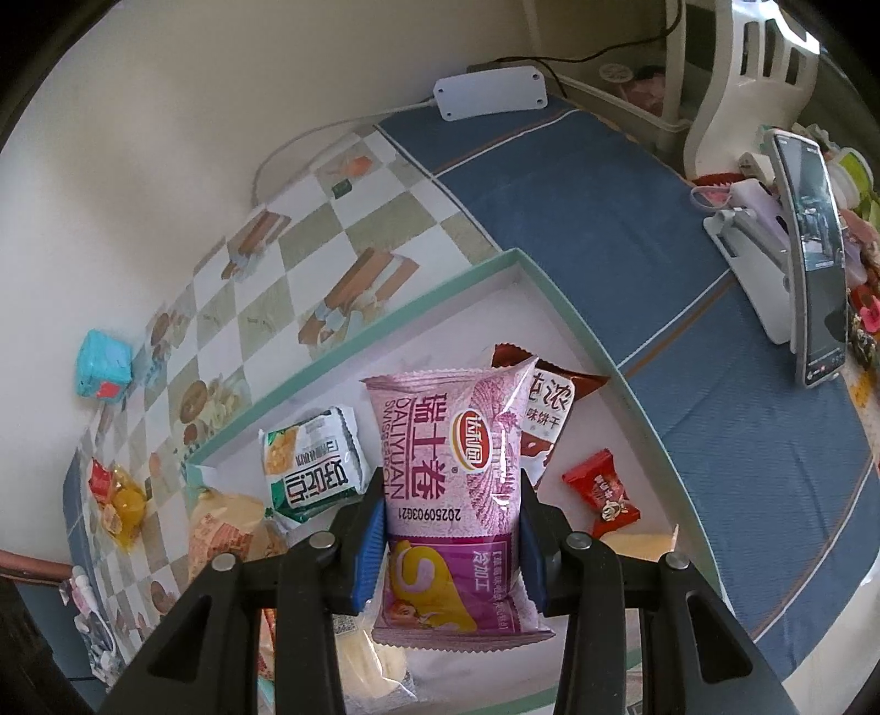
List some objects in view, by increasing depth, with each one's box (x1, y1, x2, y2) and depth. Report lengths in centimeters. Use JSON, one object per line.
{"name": "brown snack package", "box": [189, 490, 287, 680], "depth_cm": 11.6}
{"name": "yellow snack package", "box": [601, 525, 678, 562], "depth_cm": 12.0}
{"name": "red candy", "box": [563, 449, 640, 538], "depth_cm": 15.4}
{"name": "brown snack package", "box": [492, 343, 609, 487], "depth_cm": 15.7}
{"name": "white green snack package", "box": [260, 406, 369, 523], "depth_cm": 17.8}
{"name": "white tray", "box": [187, 251, 718, 713], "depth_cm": 20.4}

